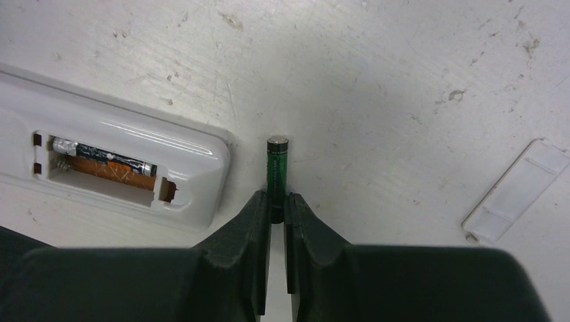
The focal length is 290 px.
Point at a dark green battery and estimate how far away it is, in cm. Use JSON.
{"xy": [277, 142], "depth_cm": 13.1}
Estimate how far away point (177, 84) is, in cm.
13.0
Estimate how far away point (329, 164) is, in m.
0.143
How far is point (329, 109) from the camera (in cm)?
13.3
